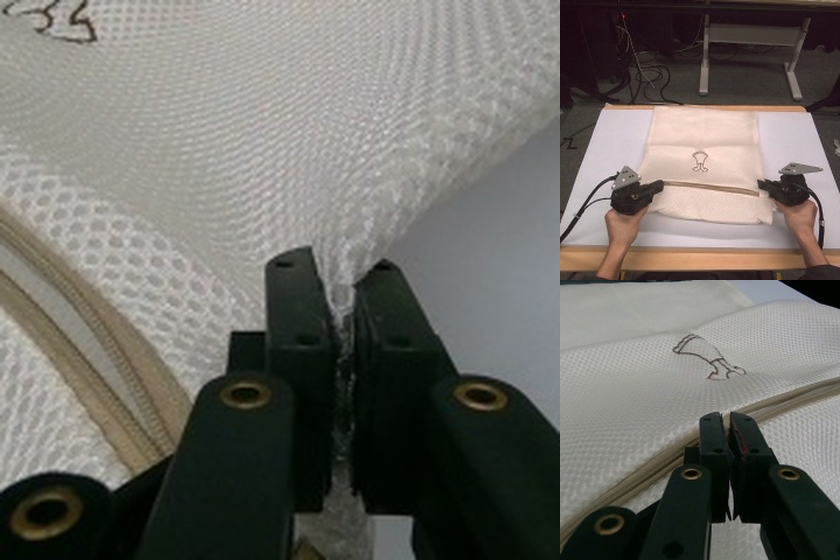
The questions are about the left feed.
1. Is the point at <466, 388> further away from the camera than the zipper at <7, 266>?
no
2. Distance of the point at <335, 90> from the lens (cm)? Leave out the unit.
19.0
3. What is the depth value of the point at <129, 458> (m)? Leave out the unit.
0.099
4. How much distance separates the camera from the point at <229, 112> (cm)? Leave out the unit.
19.9
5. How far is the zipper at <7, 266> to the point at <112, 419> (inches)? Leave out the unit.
1.9
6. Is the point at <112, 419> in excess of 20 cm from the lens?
no
